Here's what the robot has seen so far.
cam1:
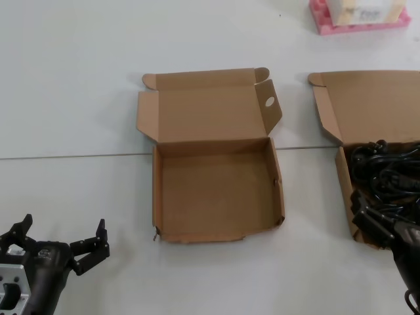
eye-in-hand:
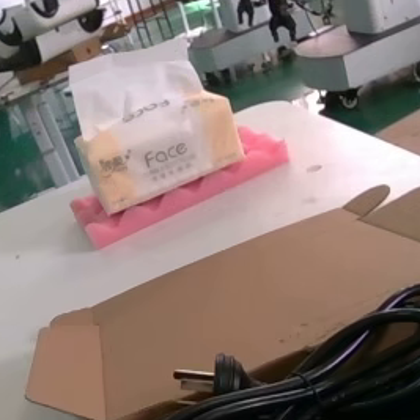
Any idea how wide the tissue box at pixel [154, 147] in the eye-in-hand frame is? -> I'd estimate 0.152 m.
